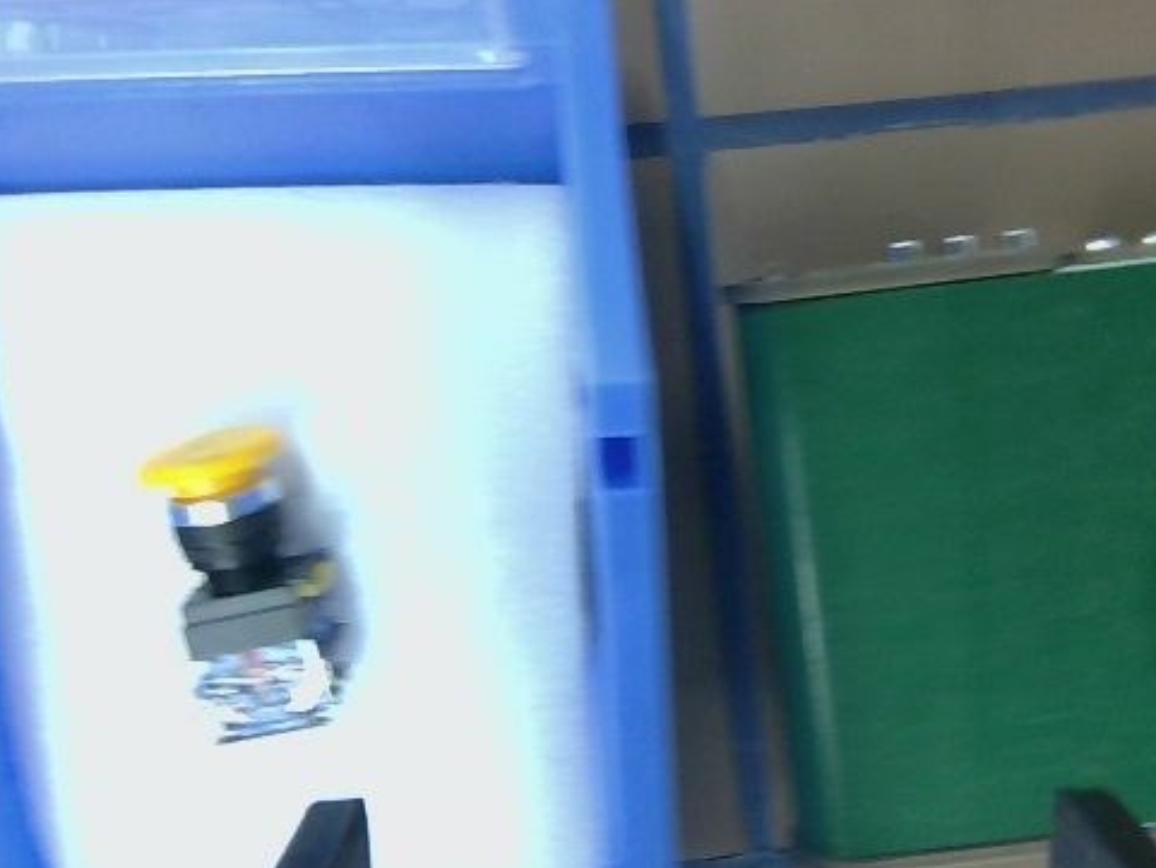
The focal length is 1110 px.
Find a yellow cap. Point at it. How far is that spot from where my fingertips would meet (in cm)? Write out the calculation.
Where the fingertips would meet: at (701, 822), depth ≈ 16.0 cm
Yellow cap: at (219, 465), depth ≈ 28.2 cm
Forward = object depth − fingertip depth = 28.2 − 16.0 = 12.2 cm
Right of the fingertips ≈ -11.2 cm
Down from the fingertips ≈ -4.7 cm
Straight-line distance = √(forward² + right² + down²) = √(12.2² + (-11.2)² + (-4.7)²) = 17.2 cm
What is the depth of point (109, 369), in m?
0.310
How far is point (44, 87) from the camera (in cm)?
25.8
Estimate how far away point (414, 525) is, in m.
0.318
